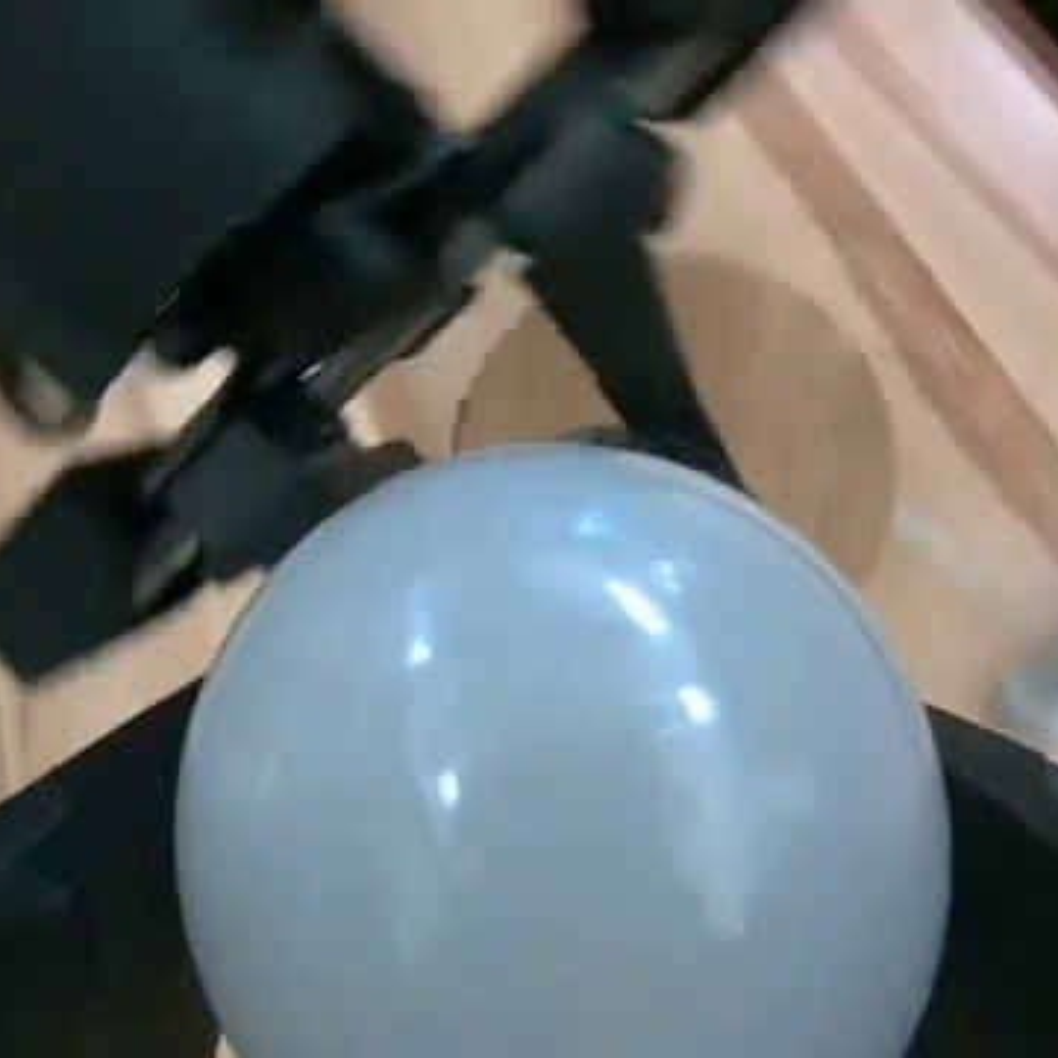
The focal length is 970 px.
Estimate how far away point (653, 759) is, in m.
0.07
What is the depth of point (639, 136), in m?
0.14
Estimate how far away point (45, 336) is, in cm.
10.8
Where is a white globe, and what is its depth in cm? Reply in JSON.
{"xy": [568, 833], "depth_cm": 6.5}
